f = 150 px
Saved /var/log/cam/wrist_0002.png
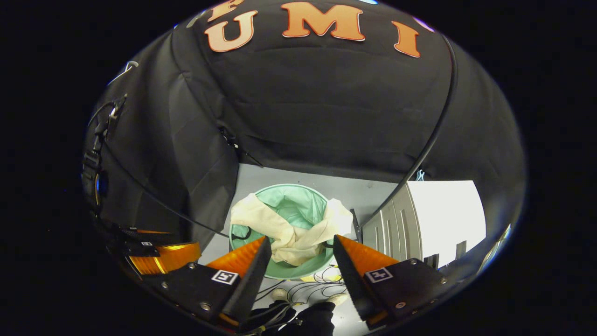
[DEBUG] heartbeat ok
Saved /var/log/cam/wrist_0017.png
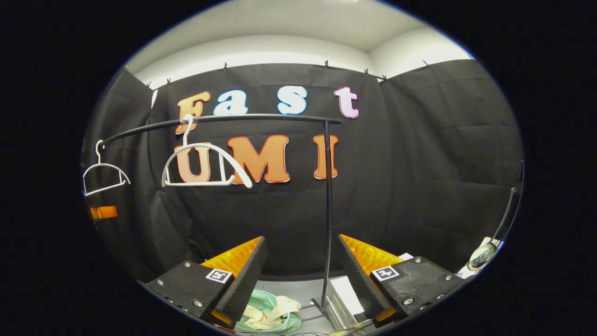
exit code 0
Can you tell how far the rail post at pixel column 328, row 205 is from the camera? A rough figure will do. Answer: Depth: 19 inches.
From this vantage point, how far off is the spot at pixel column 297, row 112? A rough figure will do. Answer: It's 36 inches away.
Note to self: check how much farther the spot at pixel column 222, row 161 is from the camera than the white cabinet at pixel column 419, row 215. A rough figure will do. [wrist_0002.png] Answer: Depth difference is 25 inches.
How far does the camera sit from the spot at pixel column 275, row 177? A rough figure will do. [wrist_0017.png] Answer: About 36 inches.
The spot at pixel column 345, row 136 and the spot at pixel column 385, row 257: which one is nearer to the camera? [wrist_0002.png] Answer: The spot at pixel column 385, row 257 is closer to the camera.
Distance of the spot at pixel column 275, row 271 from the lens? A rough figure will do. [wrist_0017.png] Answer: That's 38 inches.
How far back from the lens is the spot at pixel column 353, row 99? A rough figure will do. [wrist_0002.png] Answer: 25 inches from the camera.
